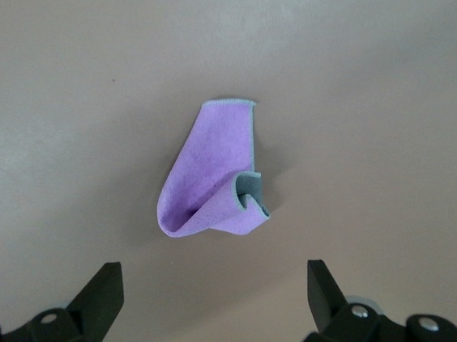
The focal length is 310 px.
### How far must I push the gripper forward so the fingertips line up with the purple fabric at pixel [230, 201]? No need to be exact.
6 inches

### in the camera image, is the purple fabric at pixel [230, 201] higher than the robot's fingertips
yes

